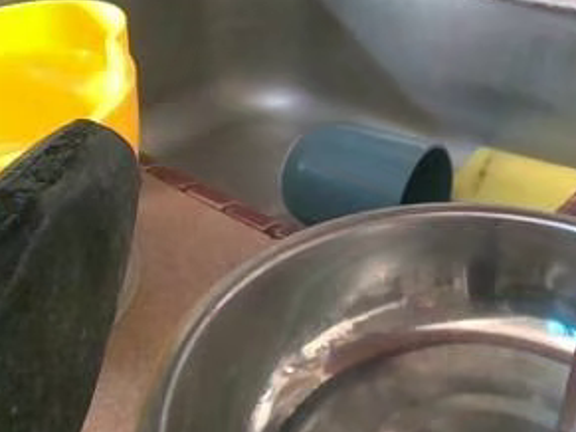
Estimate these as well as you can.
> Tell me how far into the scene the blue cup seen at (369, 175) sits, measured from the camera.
About 18.7 inches
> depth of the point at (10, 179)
About 3.2 inches
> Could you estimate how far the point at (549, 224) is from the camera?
About 8.3 inches
